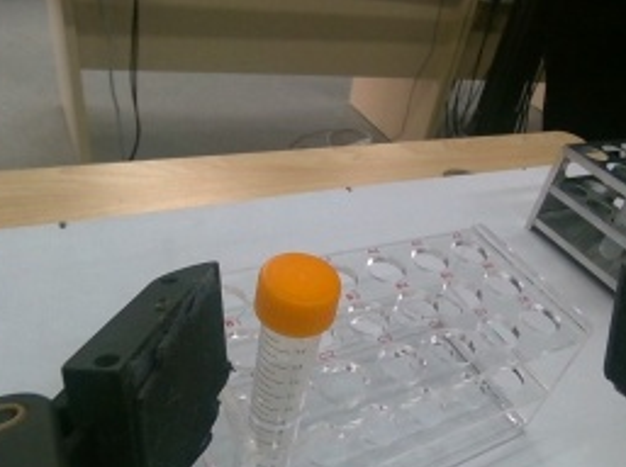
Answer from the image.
The estimated width of the orange cap at (300, 280) is 2.0 centimetres.
